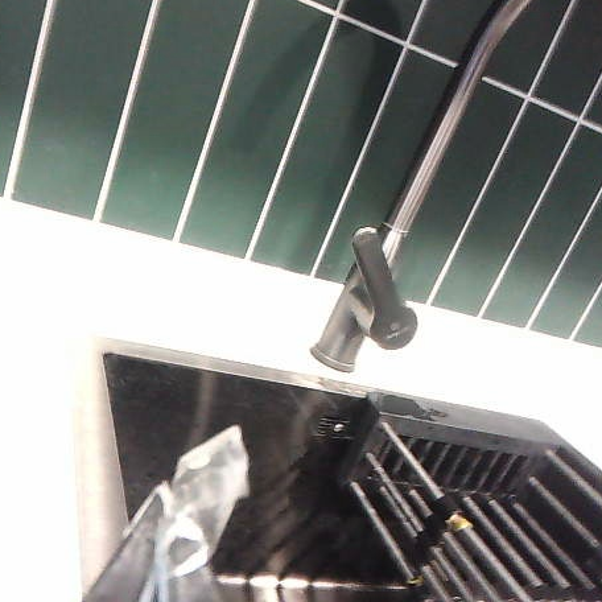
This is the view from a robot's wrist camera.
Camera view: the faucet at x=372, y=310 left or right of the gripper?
right

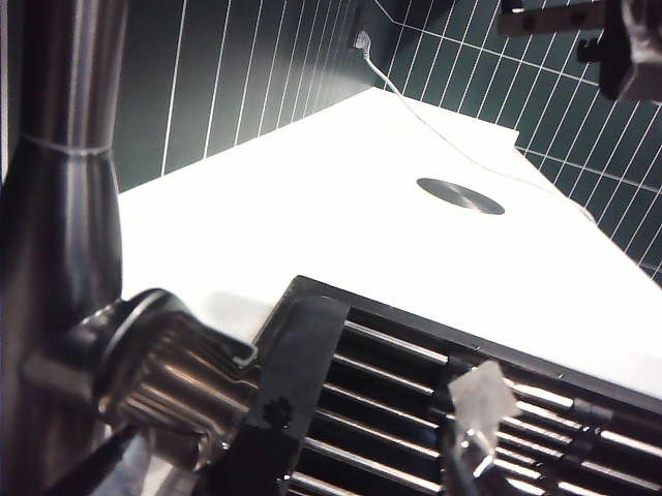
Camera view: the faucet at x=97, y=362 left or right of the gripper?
left

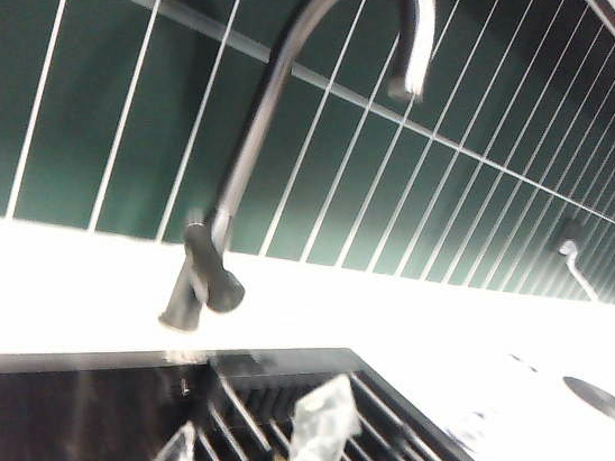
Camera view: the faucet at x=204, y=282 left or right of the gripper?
left

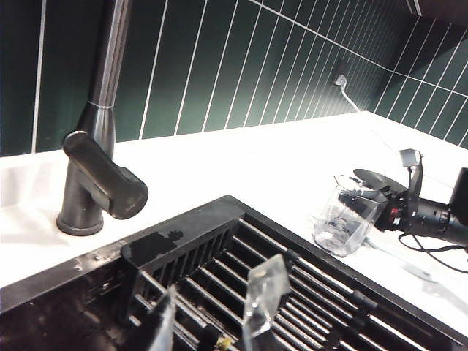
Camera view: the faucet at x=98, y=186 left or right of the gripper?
left

